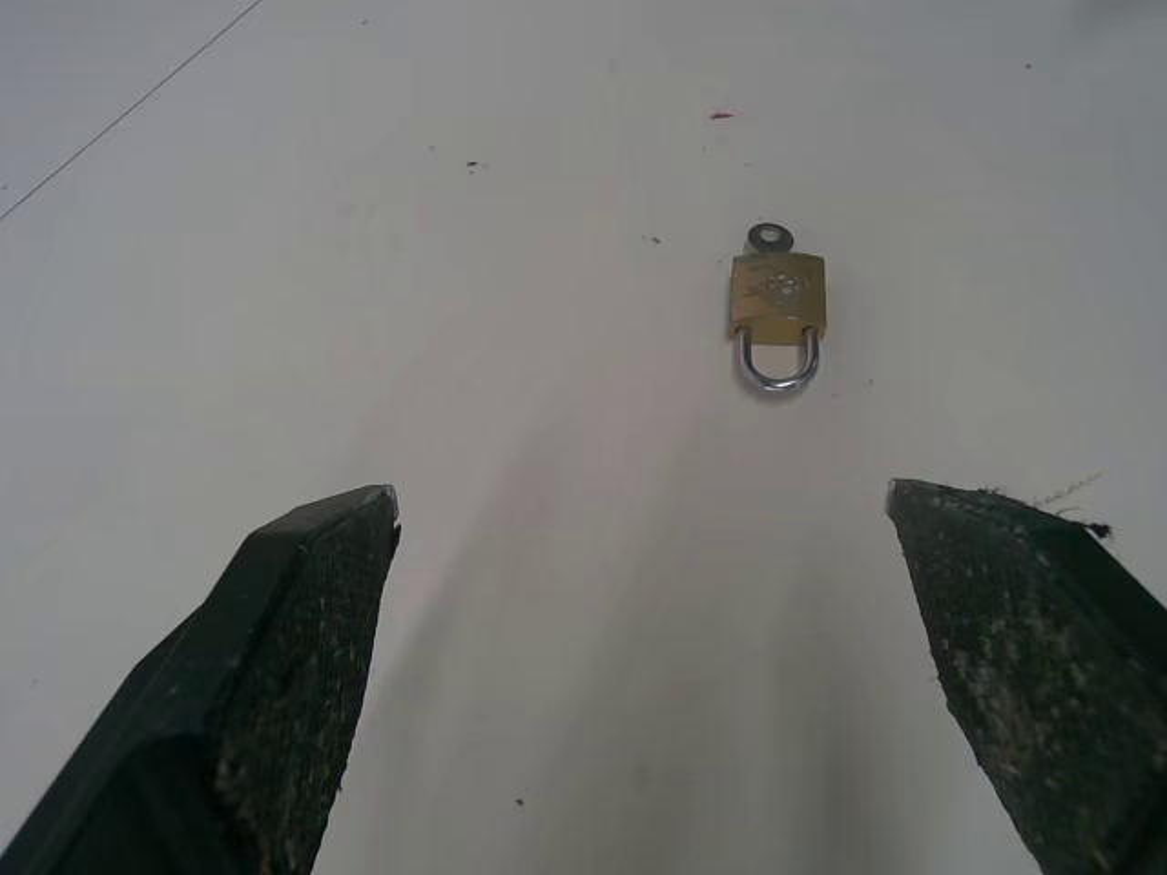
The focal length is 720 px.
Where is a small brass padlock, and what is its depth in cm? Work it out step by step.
Position in the image: (775, 283)
Opposite edges: (732, 308), (825, 308)
Apparent span = 825 - 732 = 93 px
True span ≈ 2.2 cm
Depth = focal length · true span / apparent span = 720 · 2.2 / 93 = 17.0 cm
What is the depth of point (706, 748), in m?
0.126
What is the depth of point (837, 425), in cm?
16.0
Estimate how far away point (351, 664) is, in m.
0.084
